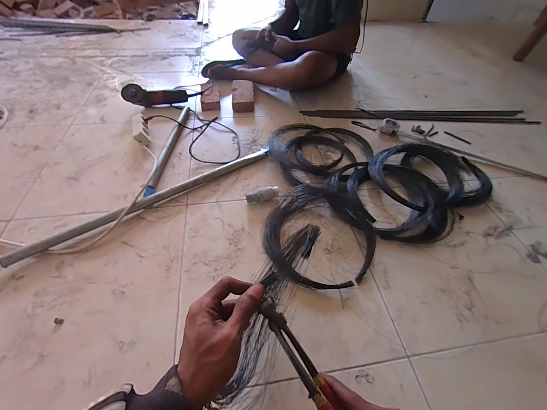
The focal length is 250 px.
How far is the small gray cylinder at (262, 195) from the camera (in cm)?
79.8
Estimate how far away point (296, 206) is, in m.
0.68
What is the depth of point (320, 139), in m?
0.94
